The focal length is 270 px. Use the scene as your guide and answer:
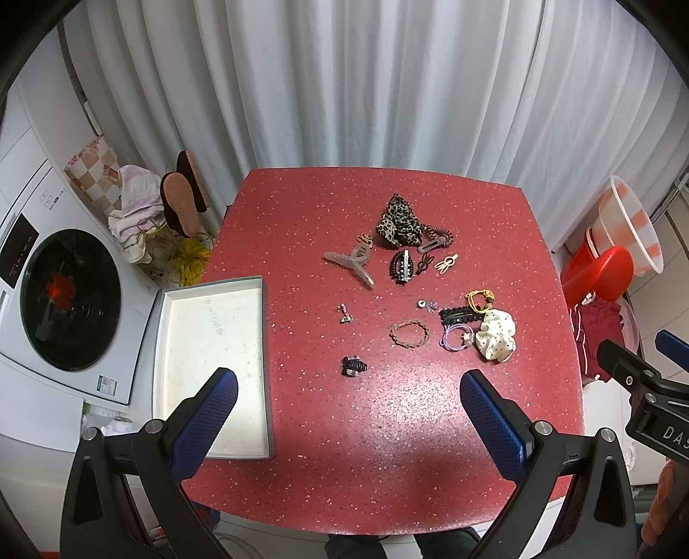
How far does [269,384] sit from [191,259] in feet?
3.283

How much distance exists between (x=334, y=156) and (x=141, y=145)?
2.475ft

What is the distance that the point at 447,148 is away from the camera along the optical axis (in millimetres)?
713

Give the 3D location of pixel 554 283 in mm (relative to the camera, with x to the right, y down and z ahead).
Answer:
(446, -26, 447)

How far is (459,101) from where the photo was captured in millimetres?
558

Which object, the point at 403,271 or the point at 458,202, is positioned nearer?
the point at 403,271

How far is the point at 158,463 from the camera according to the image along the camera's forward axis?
4.9 cm

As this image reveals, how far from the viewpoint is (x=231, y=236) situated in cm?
51.5

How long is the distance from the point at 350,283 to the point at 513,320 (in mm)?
304

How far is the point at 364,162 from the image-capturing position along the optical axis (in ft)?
2.582

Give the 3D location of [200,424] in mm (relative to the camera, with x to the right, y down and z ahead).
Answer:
(-52, 45, 75)

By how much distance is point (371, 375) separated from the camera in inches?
15.01

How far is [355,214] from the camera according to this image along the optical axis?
532 millimetres

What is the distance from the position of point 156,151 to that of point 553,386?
1.359 meters

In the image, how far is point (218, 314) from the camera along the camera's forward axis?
426 millimetres

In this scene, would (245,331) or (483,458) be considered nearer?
(483,458)

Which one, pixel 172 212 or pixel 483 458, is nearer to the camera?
pixel 483 458

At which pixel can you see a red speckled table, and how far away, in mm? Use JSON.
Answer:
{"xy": [387, 408], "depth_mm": 356}
